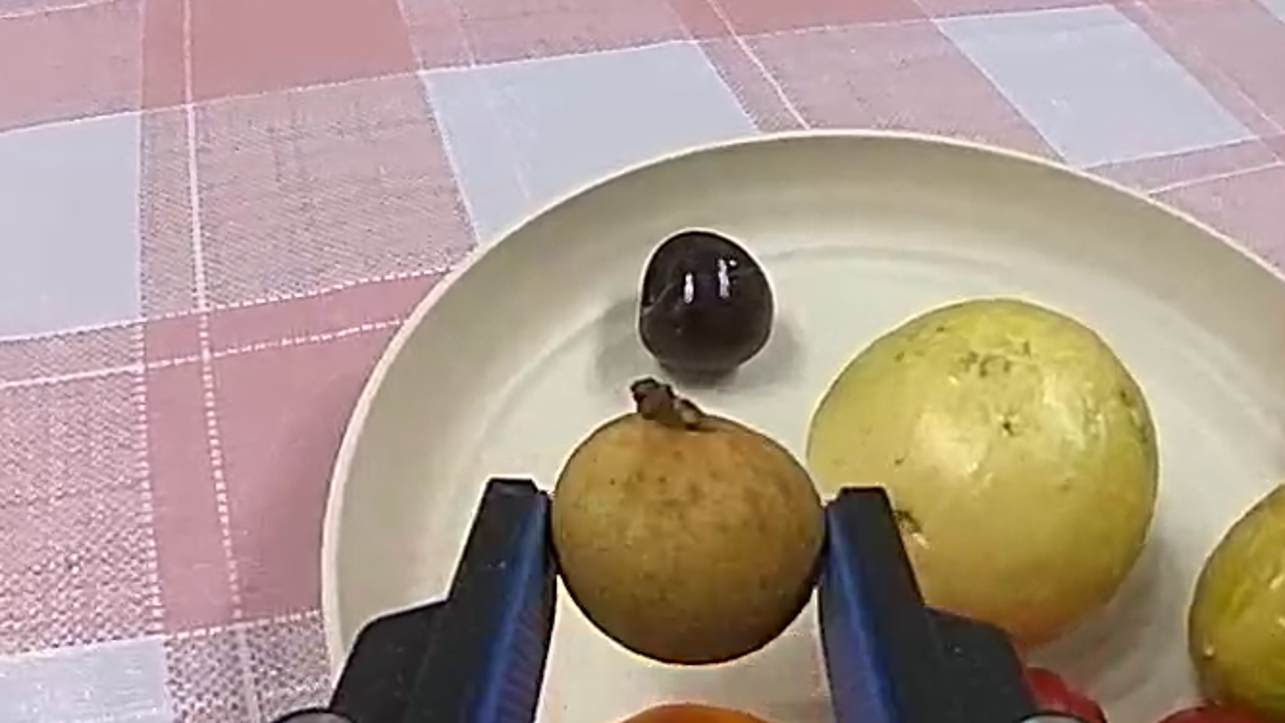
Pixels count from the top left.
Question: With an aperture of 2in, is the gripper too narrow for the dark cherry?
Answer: No.

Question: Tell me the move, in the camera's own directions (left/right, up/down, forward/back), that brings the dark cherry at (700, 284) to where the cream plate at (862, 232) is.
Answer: Right: 1.3in, up: 0.3in, forward: 1.3in.

